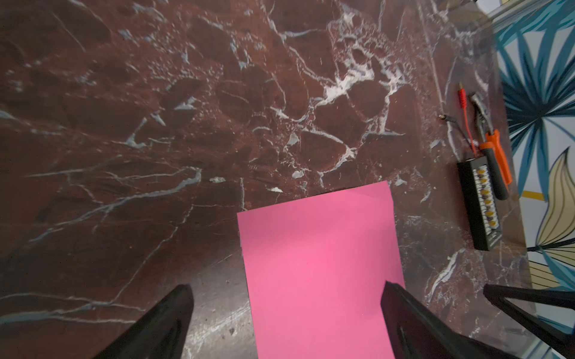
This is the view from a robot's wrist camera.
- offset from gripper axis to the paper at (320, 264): Right: 3 centimetres and down: 7 centimetres
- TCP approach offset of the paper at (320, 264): 8 centimetres
